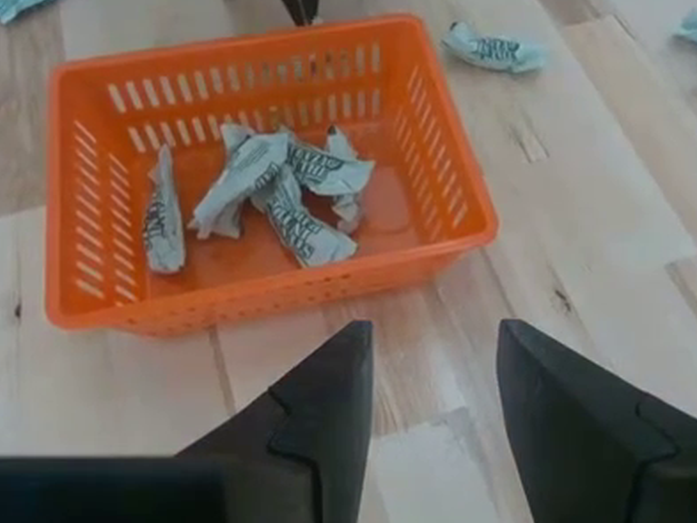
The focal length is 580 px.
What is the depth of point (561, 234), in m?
0.268
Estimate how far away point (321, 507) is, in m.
0.061
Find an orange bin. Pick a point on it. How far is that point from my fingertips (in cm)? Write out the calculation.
Where the fingertips would meet: at (436, 341), depth: about 10.9 cm
Orange bin: at (350, 73), depth: about 26.0 cm
Ahead = object depth - fingertip depth = 26.0 - 10.9 = 15.1 cm
Right of the fingertips: about -2.4 cm
Down from the fingertips: about -9.6 cm
Distance = sqrt(ahead^2 + right^2 + down^2) = sqrt(15.1^2 + (-2.4)^2 + (-9.6)^2) = 18.1 cm
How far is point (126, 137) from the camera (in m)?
0.257
